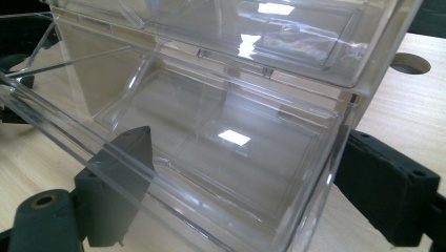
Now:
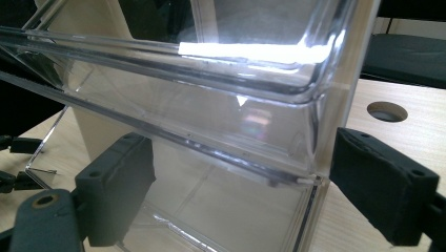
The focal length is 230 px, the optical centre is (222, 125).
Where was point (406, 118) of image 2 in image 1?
[428, 70]
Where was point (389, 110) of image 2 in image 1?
[410, 63]
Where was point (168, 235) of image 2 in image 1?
[168, 173]
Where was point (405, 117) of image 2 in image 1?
[427, 69]
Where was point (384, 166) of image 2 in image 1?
on the gripper
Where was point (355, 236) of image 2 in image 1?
hidden
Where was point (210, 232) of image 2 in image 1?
[213, 172]
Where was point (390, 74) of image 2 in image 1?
hidden
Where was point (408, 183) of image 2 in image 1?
on the gripper
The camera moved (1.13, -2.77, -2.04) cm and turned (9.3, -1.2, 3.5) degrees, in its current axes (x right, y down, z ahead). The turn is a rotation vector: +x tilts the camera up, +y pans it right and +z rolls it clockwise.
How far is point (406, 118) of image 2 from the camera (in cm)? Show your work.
Match in image 1: (428, 70)
Lens distortion: small
Without the rotation = (428, 70) rotated by (-9.3, 1.2, -3.5) degrees = (428, 95)
Disparity in y = 95 - 118 = -23 px
Pixels from centre = 95 - 125 = -30 px
Depth = (focal length · move down - pixels from centre · move ahead) / disparity = (230 · (-2.77) - (-30) · (-2.04)) / (-23) = (-637.1 - 61.2) / (-23) = -698.3 / (-23) = 30.4 cm
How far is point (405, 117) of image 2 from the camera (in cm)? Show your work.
Match in image 1: (427, 69)
Lens distortion: small
Without the rotation = (427, 69) rotated by (-9.3, 1.2, -3.5) degrees = (427, 94)
Disparity in y = 94 - 117 = -23 px
Pixels from centre = 94 - 125 = -31 px
Depth = (focal length · move down - pixels from centre · move ahead) / disparity = (230 · (-2.77) - (-31) · (-2.04)) / (-23) = (-637.1 - 63.24) / (-23) = -700.34 / (-23) = 30.4 cm
